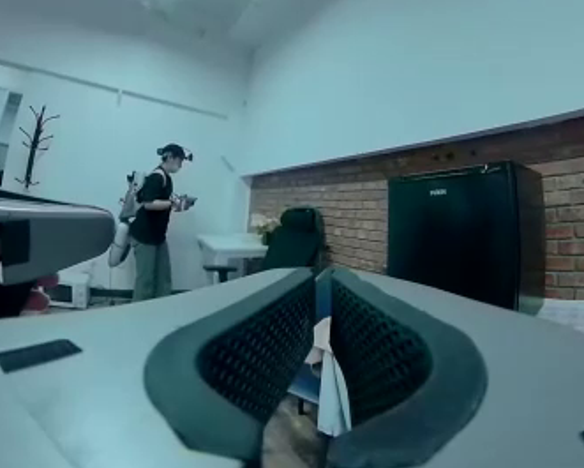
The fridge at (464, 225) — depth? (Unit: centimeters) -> Depth: 64.7 cm.
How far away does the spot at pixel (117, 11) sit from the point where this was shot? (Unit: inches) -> Somewhere near 80.7 in.
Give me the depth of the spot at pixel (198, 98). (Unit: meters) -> Roughly 2.789 m.
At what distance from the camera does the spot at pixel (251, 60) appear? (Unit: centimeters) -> It's about 304.7 cm away.
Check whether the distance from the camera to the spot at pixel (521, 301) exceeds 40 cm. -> Yes.
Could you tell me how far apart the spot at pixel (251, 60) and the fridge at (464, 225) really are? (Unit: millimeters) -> ~3458 mm
